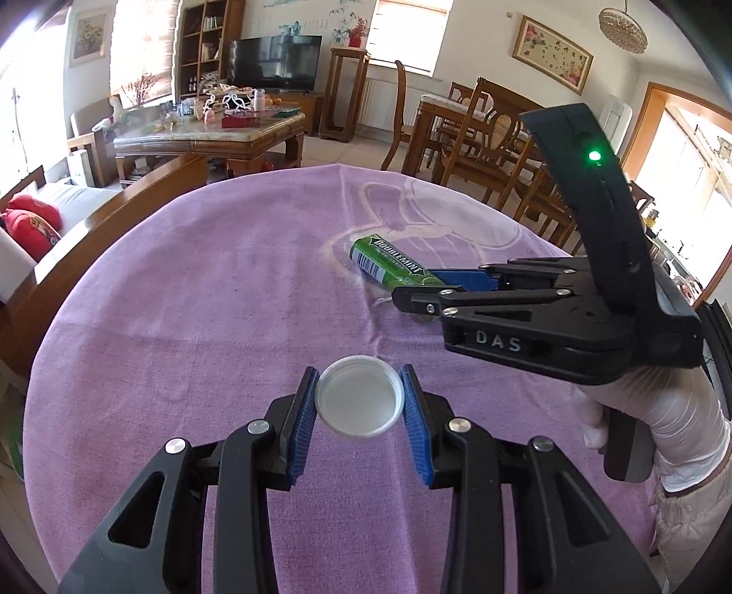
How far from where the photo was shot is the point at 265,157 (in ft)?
5.929

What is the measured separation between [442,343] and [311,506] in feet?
0.437

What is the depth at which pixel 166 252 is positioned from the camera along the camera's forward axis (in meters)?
0.194

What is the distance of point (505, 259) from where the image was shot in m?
0.272

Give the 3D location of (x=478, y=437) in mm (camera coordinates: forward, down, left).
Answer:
(69, 37, -34)

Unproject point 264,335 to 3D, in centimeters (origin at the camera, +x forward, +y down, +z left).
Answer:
(17.0, 1.8, 6.0)

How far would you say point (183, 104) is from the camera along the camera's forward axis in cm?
153.6

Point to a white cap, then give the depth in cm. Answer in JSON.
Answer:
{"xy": [359, 402], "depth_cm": 11.1}

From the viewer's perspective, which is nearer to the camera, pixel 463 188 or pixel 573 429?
pixel 573 429

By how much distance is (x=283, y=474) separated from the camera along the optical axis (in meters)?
0.063

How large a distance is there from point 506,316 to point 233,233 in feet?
0.726

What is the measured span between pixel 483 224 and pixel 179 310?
0.323 metres

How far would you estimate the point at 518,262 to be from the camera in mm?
182

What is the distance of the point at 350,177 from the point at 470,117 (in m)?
1.339

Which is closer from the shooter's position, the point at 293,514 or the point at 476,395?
the point at 293,514

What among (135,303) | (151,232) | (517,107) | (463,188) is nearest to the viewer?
(135,303)

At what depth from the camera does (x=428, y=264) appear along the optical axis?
0.244 m

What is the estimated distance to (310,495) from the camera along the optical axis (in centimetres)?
11.3
